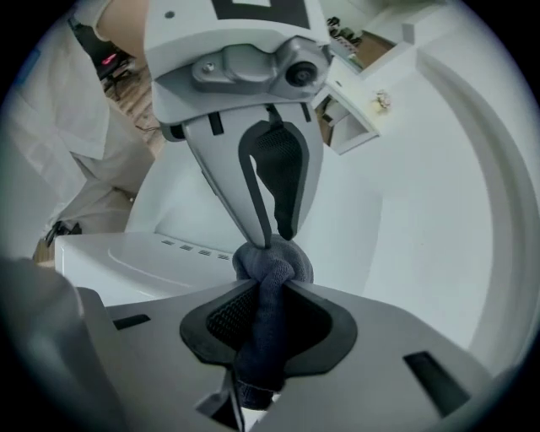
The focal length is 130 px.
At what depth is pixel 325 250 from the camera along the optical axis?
1.553 ft

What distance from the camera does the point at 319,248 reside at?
18.23 inches

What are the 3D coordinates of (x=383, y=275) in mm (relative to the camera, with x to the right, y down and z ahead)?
(561, 280, 484)

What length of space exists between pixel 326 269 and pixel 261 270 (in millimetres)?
463

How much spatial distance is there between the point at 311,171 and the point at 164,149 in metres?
0.420

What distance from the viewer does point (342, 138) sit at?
1.166 metres

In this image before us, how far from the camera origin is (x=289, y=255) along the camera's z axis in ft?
0.390

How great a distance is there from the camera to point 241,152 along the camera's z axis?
0.071 m

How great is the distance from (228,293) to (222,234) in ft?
0.889

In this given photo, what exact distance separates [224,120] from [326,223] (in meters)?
0.491

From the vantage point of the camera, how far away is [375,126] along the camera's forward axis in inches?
27.04

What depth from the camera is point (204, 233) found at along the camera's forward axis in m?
0.317

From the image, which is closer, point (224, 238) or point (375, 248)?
point (224, 238)

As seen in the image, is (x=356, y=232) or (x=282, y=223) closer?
(x=282, y=223)

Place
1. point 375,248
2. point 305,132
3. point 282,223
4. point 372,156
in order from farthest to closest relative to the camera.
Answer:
point 372,156, point 375,248, point 282,223, point 305,132

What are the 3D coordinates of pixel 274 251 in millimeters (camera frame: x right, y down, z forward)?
(3, 30, 118)

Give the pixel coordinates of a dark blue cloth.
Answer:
(264, 321)

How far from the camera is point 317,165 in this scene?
0.104 m
